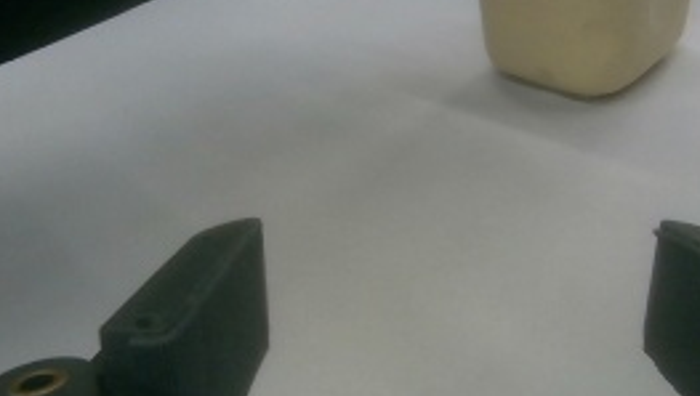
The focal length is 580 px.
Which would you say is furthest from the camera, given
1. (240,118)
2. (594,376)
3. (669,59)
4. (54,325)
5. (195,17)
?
(195,17)

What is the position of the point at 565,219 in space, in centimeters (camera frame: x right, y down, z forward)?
(8.3, 0.8, 21.7)

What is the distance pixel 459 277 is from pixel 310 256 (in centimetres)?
6.2

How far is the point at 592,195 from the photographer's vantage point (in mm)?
223

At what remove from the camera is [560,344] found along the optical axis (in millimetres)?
176

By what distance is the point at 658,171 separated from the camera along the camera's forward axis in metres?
0.225

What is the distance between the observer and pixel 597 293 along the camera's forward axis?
0.615ft

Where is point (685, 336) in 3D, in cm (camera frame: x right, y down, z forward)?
(5.3, 2.2, 8.6)

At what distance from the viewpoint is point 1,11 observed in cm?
52.8

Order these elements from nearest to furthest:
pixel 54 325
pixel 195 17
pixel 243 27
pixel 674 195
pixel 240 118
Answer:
pixel 674 195 < pixel 54 325 < pixel 240 118 < pixel 243 27 < pixel 195 17

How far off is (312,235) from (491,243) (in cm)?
7.4

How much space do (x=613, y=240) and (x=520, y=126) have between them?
8.5cm

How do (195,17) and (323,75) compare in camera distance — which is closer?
(323,75)

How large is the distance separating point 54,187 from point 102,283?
9.6 cm

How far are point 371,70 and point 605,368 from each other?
23.0 centimetres

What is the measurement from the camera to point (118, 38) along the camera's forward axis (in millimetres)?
477

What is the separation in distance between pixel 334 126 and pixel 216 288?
23.2 cm

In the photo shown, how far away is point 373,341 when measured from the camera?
19.5 centimetres

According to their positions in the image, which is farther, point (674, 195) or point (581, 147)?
point (581, 147)

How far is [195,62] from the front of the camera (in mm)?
410

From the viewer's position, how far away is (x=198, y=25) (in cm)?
46.6

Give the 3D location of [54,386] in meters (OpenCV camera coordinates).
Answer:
(-0.033, 0.021, 0.067)

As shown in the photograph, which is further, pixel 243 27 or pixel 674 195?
pixel 243 27
